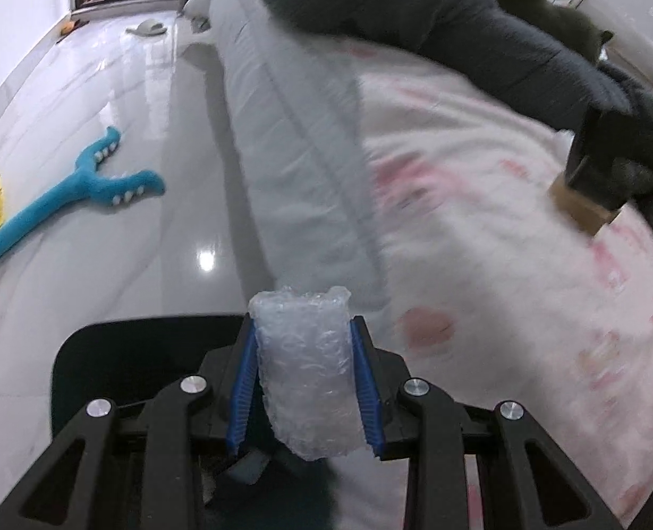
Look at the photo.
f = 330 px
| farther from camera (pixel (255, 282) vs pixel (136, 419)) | Pixel (255, 282) |
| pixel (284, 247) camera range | 325 mm |
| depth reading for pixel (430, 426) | 66 mm |
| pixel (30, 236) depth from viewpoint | 490 mm |
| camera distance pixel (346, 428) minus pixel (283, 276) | -233 mm |
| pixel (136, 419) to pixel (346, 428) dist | 72 mm |
